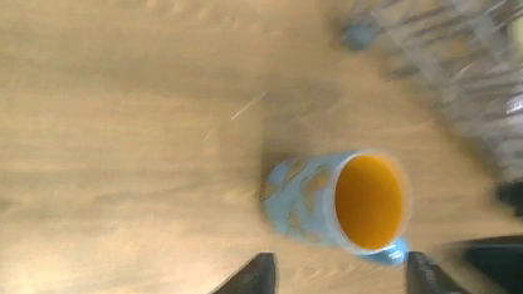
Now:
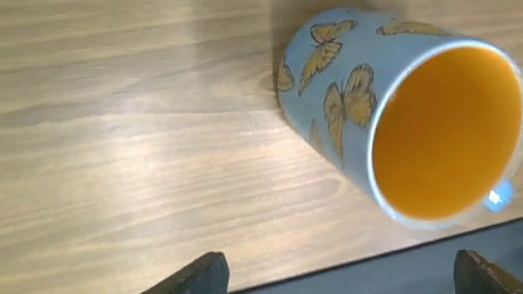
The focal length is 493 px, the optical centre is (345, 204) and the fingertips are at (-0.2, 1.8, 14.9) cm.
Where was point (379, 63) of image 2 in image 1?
[329, 162]
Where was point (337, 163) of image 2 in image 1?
[308, 225]
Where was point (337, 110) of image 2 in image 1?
[309, 188]
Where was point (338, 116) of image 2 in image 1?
[310, 190]
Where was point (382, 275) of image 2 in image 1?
out of view
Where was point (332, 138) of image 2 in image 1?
[306, 205]
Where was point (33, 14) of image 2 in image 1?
[135, 142]
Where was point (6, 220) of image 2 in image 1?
[84, 266]
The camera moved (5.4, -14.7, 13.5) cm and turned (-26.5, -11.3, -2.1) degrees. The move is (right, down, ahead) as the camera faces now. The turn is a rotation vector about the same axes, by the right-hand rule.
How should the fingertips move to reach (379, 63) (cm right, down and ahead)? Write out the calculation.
Match in image 1: (329, 162)
Lens distortion: small
Without the rotation = (329, 162) rotated by (26.5, 11.3, 2.1) degrees = (441, -99)
Disparity in y = -99 − 63 = -162 px
Pixels from centre = -99 − 204 = -303 px
Depth = (focal length × move down − pixels from centre × move ahead) ÷ disparity = (493 × (-14.7) − (-303) × 13.5) ÷ (-162) = (-7247.1 − (-4090.5)) ÷ (-162) = -3156.6 ÷ (-162) = 19.5 cm
Right of the camera = (x − centre x) × depth ÷ focal length = (379 − 345) × 19.5 ÷ 493 = 1.3 cm
Down from the camera = (y − centre y) × depth ÷ focal length = (63 − 204) × 19.5 ÷ 493 = -5.6 cm
Offset = (right, down, depth) − fingertips = (1.3, -5.6, 19.5) − (-0.2, 1.8, 14.9) = (1.5, -7.4, 4.6) cm
Between the fingers? no
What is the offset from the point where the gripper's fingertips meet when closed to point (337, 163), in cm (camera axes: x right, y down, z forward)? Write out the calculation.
Match in image 1: (308, 225)
Lens distortion: small
Without the rotation = (308, 225) rotated by (26.5, 11.3, 2.1) degrees = (412, -17)
Disparity in y = -17 − 163 = -180 px
Pixels from centre = -17 − 204 = -221 px
Depth = (focal length × move down − pixels from centre × move ahead) ÷ disparity = (493 × (-14.7) − (-221) × 13.5) ÷ (-180) = (-7247.1 − (-2983.5)) ÷ (-180) = -4263.6 ÷ (-180) = 23.7 cm
Right of the camera = (x − centre x) × depth ÷ focal length = (337 − 345) × 23.7 ÷ 493 = -0.4 cm
Down from the camera = (y − centre y) × depth ÷ focal length = (163 − 204) × 23.7 ÷ 493 = -2.0 cm
Offset = (right, down, depth) − fingertips = (-0.4, -2.0, 23.7) − (-0.2, 1.8, 14.9) = (-0.2, -3.8, 8.8) cm
Between the fingers? no
